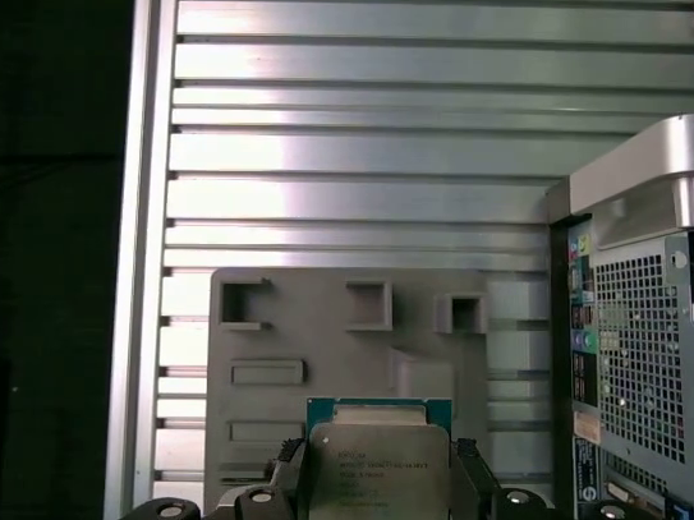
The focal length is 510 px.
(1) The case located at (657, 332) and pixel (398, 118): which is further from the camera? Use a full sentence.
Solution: Of the pair the case located at (657, 332) and pixel (398, 118), the one farther out is pixel (398, 118).
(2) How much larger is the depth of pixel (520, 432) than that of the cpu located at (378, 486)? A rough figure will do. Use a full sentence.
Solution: The range offset of pixel (520, 432) beyond the cpu located at (378, 486) is 244 millimetres.
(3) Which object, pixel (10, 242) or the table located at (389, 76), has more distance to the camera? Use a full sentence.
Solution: Between pixel (10, 242) and the table located at (389, 76), the greater distance from the camera belongs to pixel (10, 242).
